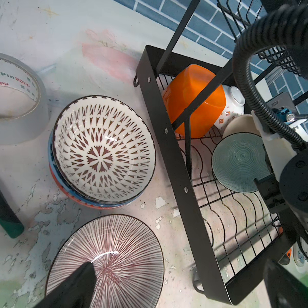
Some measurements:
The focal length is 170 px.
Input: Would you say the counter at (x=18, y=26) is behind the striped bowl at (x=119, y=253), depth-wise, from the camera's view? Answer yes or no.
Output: yes
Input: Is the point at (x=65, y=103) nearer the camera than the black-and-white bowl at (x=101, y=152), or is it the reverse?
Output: That's the black-and-white bowl at (x=101, y=152).
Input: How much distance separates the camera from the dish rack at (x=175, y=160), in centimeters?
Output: It's roughly 27.1 cm from the lens.
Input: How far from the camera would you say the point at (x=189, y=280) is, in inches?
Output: It's 10.3 in away.
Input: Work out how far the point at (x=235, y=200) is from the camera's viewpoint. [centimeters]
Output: Depth: 36.9 cm.
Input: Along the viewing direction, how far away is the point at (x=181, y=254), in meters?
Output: It's about 0.273 m away.
